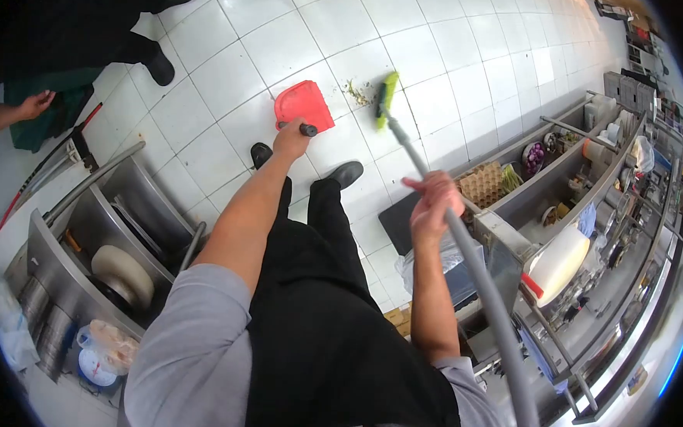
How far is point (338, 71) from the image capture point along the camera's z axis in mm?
996

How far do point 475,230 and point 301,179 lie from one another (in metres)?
0.89

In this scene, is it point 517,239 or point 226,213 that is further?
point 517,239

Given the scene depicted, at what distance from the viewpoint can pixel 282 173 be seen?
48.8 cm

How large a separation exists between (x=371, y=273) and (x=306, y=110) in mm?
1208

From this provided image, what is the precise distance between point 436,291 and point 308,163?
3.247 feet

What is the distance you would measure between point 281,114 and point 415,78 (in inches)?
28.44

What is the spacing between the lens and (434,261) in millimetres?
382

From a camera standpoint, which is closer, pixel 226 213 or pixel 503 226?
pixel 226 213

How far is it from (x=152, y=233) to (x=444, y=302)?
1389 mm

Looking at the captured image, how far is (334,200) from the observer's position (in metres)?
1.12

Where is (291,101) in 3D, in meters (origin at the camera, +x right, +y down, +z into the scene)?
(-0.232, -0.521, 1.004)

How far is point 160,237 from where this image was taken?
3.342 feet

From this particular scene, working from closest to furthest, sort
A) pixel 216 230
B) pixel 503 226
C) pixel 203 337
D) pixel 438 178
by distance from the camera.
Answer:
pixel 203 337 < pixel 216 230 < pixel 438 178 < pixel 503 226

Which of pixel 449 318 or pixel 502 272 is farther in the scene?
pixel 502 272

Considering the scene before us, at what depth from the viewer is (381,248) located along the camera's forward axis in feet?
5.23

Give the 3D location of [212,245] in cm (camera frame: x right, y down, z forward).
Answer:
(-18.2, 4.5, 29.8)

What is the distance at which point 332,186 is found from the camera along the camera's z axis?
1.22 m

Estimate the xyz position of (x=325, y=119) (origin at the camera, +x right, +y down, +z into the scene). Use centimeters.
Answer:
(-7.7, -46.2, 111.2)

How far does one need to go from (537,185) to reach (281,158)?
1301mm

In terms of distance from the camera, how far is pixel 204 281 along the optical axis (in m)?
0.22

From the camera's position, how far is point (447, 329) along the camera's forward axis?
376 mm

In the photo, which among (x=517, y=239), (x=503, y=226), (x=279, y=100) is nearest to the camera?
(x=517, y=239)
